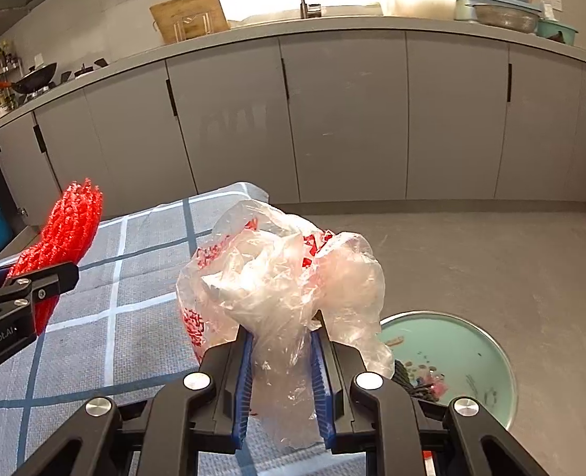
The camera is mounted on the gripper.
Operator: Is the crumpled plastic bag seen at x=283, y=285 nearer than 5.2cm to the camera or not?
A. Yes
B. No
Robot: B
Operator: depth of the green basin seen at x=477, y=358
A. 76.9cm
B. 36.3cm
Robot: B
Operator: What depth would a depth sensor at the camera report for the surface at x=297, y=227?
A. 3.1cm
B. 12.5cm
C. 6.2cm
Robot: B
